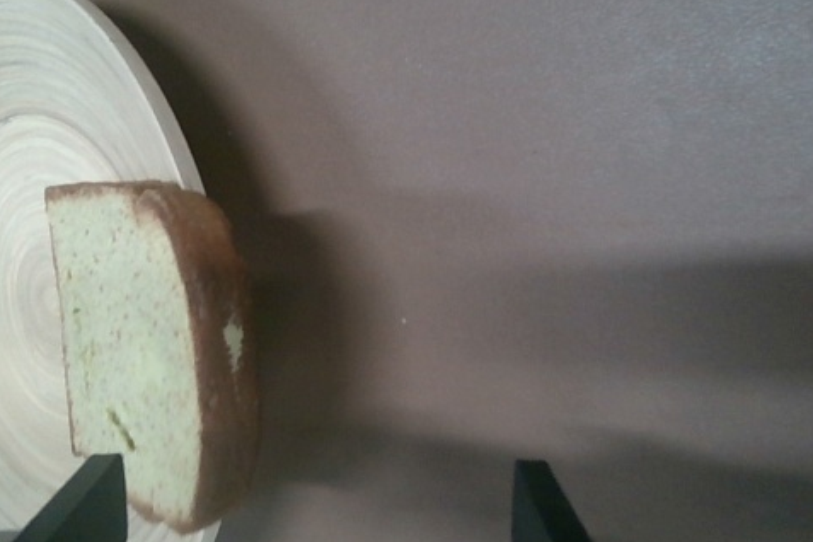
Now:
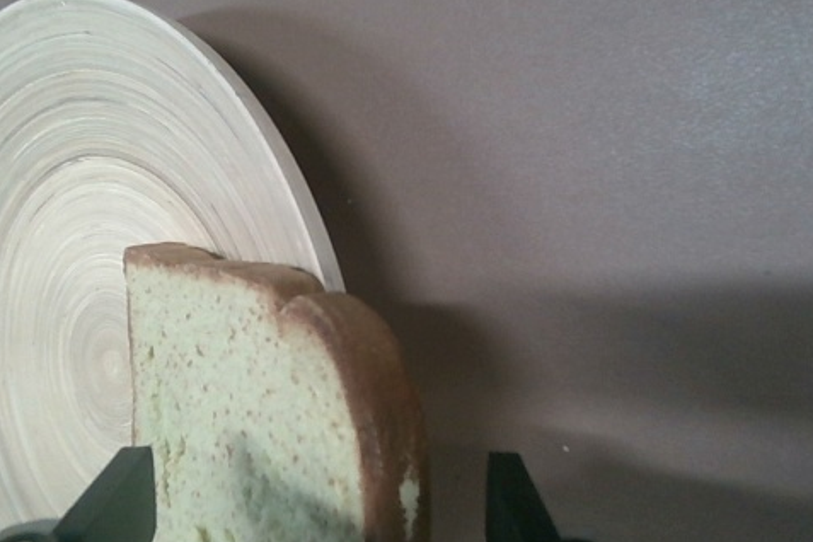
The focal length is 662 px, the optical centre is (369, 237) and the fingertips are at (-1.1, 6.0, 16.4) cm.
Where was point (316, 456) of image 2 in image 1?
[166, 316]
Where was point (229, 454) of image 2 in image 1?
[119, 338]
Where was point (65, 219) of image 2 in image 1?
[3, 174]
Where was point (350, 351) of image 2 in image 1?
[180, 226]
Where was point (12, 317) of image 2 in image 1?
out of view
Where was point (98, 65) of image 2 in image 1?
[11, 31]
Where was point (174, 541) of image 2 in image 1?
[94, 429]
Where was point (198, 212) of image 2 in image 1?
[104, 152]
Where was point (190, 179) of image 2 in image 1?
[94, 124]
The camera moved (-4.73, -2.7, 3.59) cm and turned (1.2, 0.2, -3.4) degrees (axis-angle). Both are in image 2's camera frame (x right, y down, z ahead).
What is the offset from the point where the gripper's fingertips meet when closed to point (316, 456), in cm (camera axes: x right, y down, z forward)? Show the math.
Same point in image 1: (166, 316)
Lens distortion: small
Without the rotation = (166, 316) rotated by (-1.2, -0.2, 3.4) degrees = (158, 318)
Disparity in x = 158 - 316 = -158 px
Pixels from centre = 158 - 369 = -211 px
Depth = (focal length * move right - pixels from centre * move ahead) / disparity = (662 * (-4.73) - (-211) * 3.59) / (-158) = (-3131.26 - (-757.49)) / (-158) = -2373.77 / (-158) = 15.0 cm
Right of the camera = (x - centre x) * depth / focal length = (316 - 369) * 15.0 / 662 = -1.2 cm
Down from the camera = (y - centre y) * depth / focal length = (456 - 237) * 15.0 / 662 = 5.0 cm
Offset = (right, down, depth) - fingertips = (-1.2, 5.0, 15.0) - (-1.1, 6.0, 16.4) = (-0.1, -1.0, -1.4) cm
Between the fingers? maybe
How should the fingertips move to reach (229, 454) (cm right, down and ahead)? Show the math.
Same point in image 1: (119, 338)
Lens distortion: small
Without the rotation = (119, 338) rotated by (-1.2, -0.2, 3.4) degrees = (110, 337)
Disparity in x = 110 - 229 = -119 px
Pixels from centre = 110 - 369 = -259 px
Depth = (focal length * move right - pixels from centre * move ahead) / disparity = (662 * (-4.73) - (-259) * 3.59) / (-119) = (-3131.26 - (-929.81)) / (-119) = -2201.45 / (-119) = 18.5 cm
Right of the camera = (x - centre x) * depth / focal length = (229 - 369) * 18.5 / 662 = -3.9 cm
Down from the camera = (y - centre y) * depth / focal length = (454 - 237) * 18.5 / 662 = 6.1 cm
Offset = (right, down, depth) - fingertips = (-3.9, 6.1, 18.5) - (-1.1, 6.0, 16.4) = (-2.8, 0.1, 2.1) cm
Between the fingers? no
